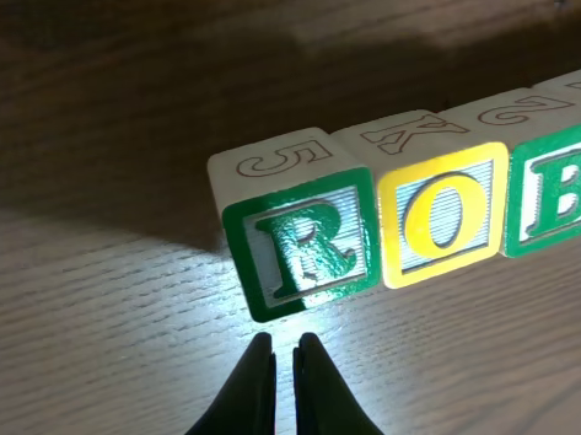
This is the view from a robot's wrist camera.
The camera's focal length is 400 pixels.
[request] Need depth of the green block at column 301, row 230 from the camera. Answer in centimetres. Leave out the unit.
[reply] 8.0
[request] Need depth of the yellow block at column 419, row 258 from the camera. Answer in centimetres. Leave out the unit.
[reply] 9.2
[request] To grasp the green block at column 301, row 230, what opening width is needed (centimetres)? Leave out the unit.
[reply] 3.1
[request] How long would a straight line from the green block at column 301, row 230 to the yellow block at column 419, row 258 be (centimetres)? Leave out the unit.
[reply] 3.1
